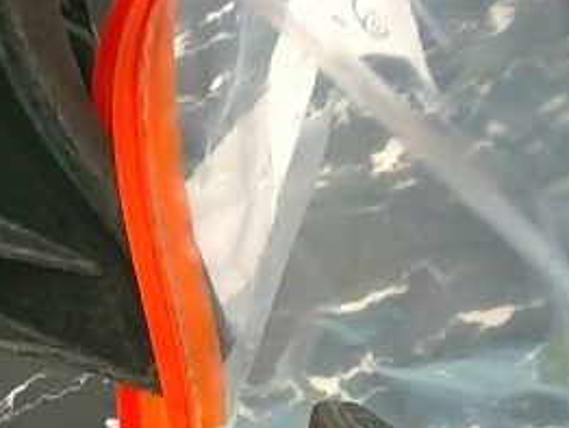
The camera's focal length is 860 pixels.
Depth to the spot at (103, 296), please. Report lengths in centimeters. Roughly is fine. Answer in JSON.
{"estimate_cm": 15}
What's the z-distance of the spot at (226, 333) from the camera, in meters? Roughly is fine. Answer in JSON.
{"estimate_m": 0.16}
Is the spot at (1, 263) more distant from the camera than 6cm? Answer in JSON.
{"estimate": true}
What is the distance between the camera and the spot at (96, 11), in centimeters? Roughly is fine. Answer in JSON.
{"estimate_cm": 14}
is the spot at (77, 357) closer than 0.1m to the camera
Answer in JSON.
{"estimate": false}
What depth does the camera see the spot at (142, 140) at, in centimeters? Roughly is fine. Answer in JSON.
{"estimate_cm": 13}
